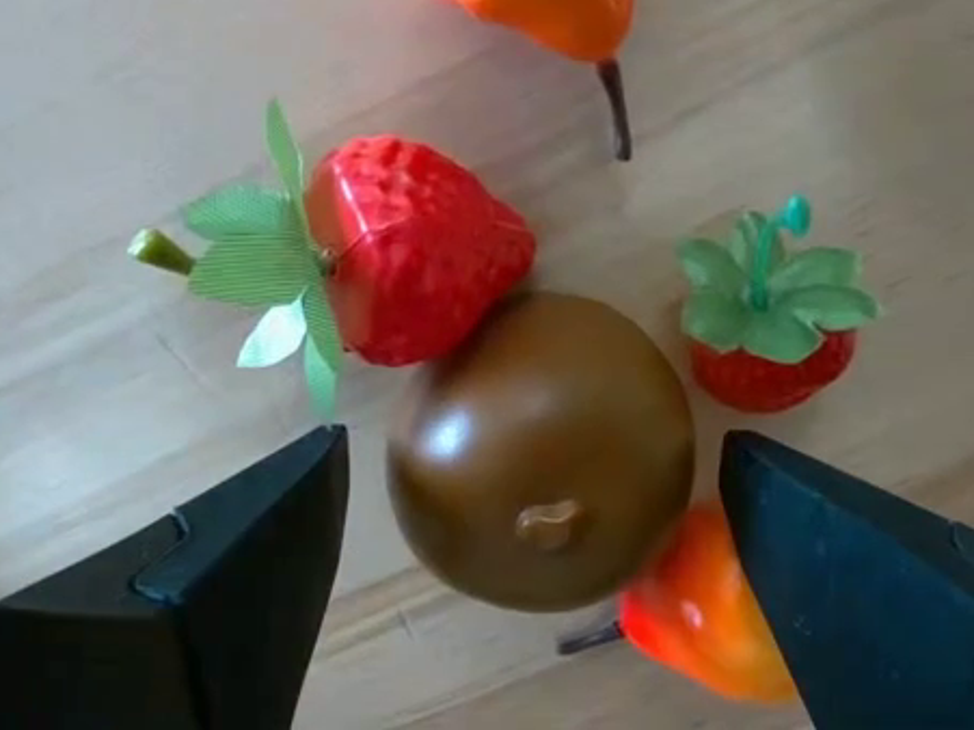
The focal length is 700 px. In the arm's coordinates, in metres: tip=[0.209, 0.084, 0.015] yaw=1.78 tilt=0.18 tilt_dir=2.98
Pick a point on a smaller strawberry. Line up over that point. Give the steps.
Smaller strawberry: pixel (767, 331)
Where the gripper would land: (533, 468)
Gap right in the picture ≈ 0.033 m
Gap up in the picture ≈ 0.023 m
Picture right, in the arm's axes = (cos(yaw), sin(yaw)) = (cos(1.78), sin(1.78)) = (-0.208, 0.978)
Picture up, in the arm's axes = (-sin(yaw), cos(yaw)) = (-0.978, -0.208)
Move = gap right · picture right + gap up · picture up = 0.033 · (-0.208, 0.978) + 0.023 · (-0.978, -0.208) = (-0.029, 0.027) m
New position = tip + move = (0.209, 0.084) + (-0.029, 0.027) = (0.180, 0.111) m
Length of the move = √((-0.029)² + 0.027²) = 0.040 m
Lined up already (within 0.02 m)? 0.040 ≥ 0.02, so no
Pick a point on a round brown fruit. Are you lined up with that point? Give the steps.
Round brown fruit: pixel (540, 450)
Where the gripper would land: (533, 468)
Gap right in the picture ≈ -0.001 m
Gap up in the picture ≈ 0.007 m
Picture right, in the arm's axes = (cos(yaw), sin(yaw)) = (cos(1.78), sin(1.78)) = (-0.208, 0.978)
Picture up, in the arm's axes = (-sin(yaw), cos(yaw)) = (-0.978, -0.208)
Move = gap right · picture right + gap up · picture up = -0.001 · (-0.208, 0.978) + 0.007 · (-0.978, -0.208) = (-0.007, -0.002) m
New position = tip + move = (0.209, 0.084) + (-0.007, -0.002) = (0.202, 0.082) m
Length of the move = √((-0.007)² + (-0.002)²) = 0.007 m
Lined up (within 0.02 m)? 0.007 < 0.02, so yes
